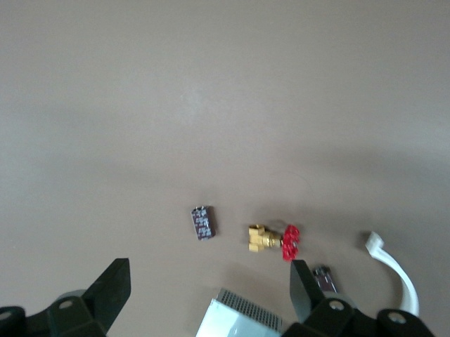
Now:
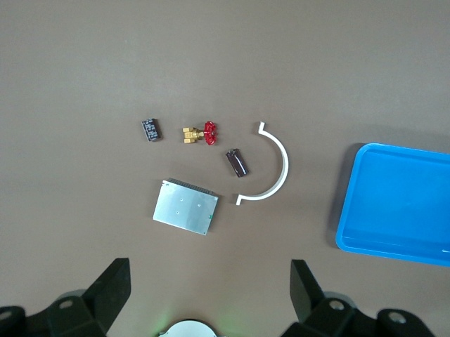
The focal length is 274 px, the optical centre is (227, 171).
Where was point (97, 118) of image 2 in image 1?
[134, 194]
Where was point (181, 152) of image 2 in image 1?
[243, 256]
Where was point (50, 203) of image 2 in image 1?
[69, 290]
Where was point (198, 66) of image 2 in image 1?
[283, 138]
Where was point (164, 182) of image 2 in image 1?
[213, 302]
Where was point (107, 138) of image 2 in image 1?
[144, 222]
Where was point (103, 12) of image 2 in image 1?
[155, 56]
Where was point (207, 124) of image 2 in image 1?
[287, 232]
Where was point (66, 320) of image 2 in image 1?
on the gripper
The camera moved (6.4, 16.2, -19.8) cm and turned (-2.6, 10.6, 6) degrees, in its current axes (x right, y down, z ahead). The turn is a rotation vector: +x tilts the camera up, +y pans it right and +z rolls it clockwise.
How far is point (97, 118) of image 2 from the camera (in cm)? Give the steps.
In image 1: (134, 194)
Lens distortion: small
Without the rotation = (134, 194) rotated by (2.6, -10.6, -6) degrees = (76, 196)
Disparity in y = 196 − 118 = 78 px
Pixels from centre = 196 − 171 = 25 px
Depth = (focal length × move down − pixels from centre × move ahead) / disparity = (274 × 16.2 − 25 × (-19.8)) / 78 = (4438.8 − (-495)) / 78 = 4933.8 / 78 = 63.3 cm
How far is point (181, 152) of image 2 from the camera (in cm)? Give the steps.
In image 1: (243, 256)
Lens distortion: small
Without the rotation = (243, 256) rotated by (2.6, -10.6, -6) degrees = (200, 243)
Disparity in y = 243 − 152 = 91 px
Pixels from centre = 243 − 171 = 72 px
Depth = (focal length × move down − pixels from centre × move ahead) / disparity = (274 × 16.2 − 72 × (-19.8)) / 91 = (4438.8 − (-1425.6)) / 91 = 5864.4 / 91 = 64.4 cm
